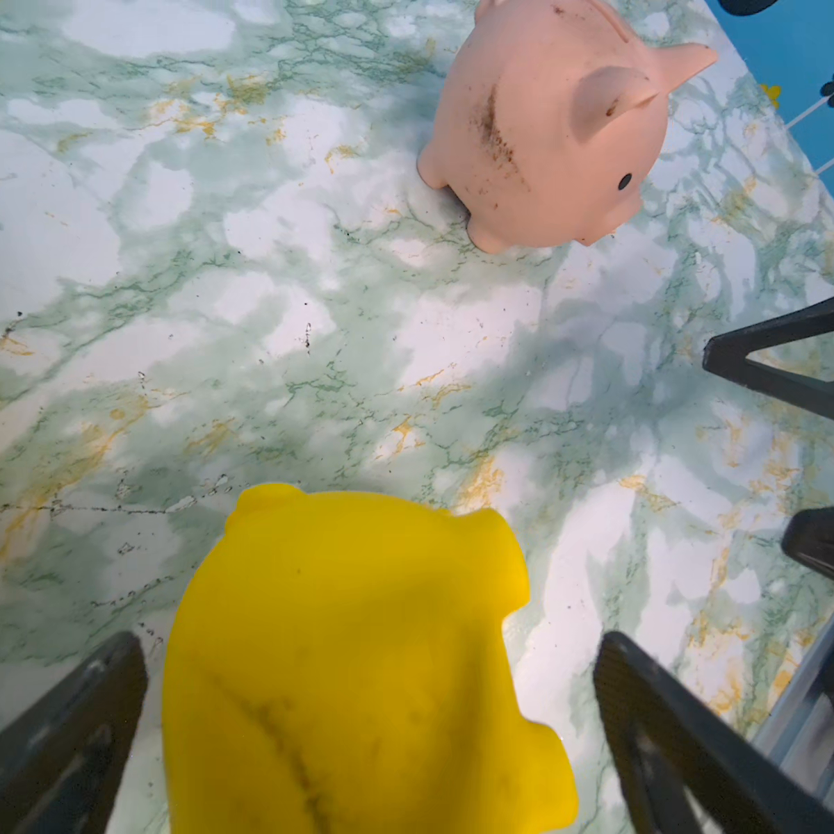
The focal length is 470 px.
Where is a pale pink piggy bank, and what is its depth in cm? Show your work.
Pixel: (549, 134)
Opposite edges: (445, 82), (648, 172)
Span in the image = √((648 - 445)² + (172 - 82)²) = 222 px
True span ≈ 10.5 cm
Depth = focal length · true span / span in the image = 470 · 10.5 / 222 = 22.2 cm
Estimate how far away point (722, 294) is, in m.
0.350
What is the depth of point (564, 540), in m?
0.244
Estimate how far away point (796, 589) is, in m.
0.290
